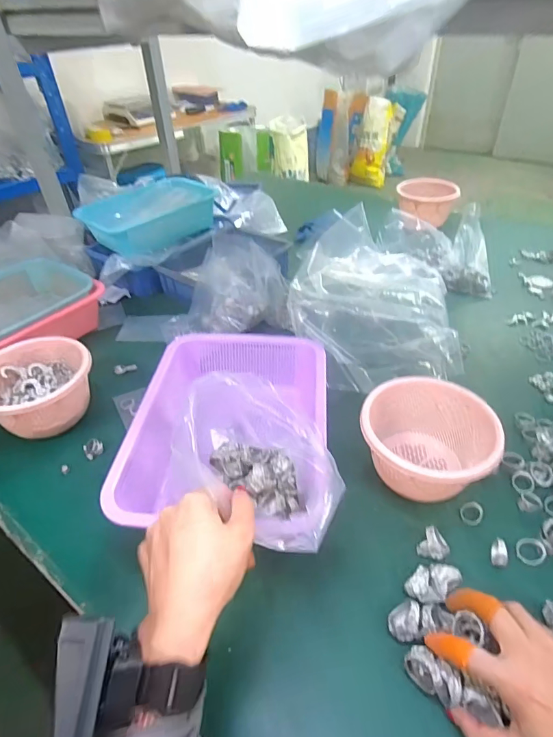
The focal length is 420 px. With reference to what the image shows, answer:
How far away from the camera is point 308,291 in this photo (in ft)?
2.183

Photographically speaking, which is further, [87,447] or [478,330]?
[478,330]

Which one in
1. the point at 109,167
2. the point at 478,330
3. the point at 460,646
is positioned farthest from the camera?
the point at 109,167

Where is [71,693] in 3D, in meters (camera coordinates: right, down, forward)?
(-0.110, 0.175, 0.226)

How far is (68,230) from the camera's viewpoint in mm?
898

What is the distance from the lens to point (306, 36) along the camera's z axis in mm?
327

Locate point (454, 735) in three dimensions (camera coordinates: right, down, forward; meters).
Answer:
(0.140, 0.290, 0.332)

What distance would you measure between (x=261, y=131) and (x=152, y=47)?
1711 mm

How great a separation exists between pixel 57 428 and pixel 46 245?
481 mm

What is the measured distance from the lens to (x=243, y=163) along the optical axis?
257.2 centimetres

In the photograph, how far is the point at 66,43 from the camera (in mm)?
798

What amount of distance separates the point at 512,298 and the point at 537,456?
0.422 m

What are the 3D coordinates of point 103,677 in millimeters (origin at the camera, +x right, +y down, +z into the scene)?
(-97, 172, 235)

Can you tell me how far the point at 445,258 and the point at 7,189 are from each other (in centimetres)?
206.3

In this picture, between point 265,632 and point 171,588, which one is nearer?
point 171,588

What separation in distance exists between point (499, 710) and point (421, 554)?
0.137 meters

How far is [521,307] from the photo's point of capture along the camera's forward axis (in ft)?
2.675

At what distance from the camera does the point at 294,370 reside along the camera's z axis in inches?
24.93

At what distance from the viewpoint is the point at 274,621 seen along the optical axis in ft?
1.333

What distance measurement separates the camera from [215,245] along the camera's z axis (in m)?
0.726

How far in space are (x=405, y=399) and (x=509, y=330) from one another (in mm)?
359

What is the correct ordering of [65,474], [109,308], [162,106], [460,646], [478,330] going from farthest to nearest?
[162,106] → [109,308] → [478,330] → [65,474] → [460,646]

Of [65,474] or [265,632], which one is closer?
[265,632]
